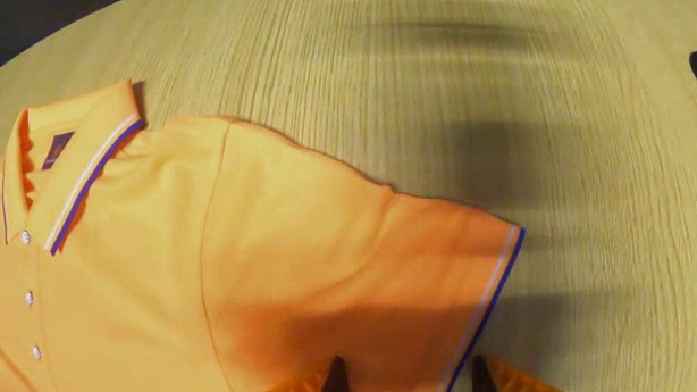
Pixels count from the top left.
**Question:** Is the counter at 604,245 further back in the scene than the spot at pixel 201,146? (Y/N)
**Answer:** N

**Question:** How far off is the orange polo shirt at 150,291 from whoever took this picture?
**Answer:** 15.1 centimetres from the camera.

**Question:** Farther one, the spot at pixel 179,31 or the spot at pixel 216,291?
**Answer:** That would be the spot at pixel 179,31.

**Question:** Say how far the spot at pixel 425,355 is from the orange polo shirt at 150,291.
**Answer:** My estimate is 12.9 centimetres.

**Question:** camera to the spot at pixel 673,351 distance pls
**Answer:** Approximately 10.5 centimetres.

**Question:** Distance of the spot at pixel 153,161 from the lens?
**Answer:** 16.8 centimetres or so.

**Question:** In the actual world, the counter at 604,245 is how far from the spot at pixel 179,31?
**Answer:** Approximately 29.5 centimetres.

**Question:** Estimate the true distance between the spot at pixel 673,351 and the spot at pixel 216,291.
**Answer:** Somewhere around 22.0 centimetres.

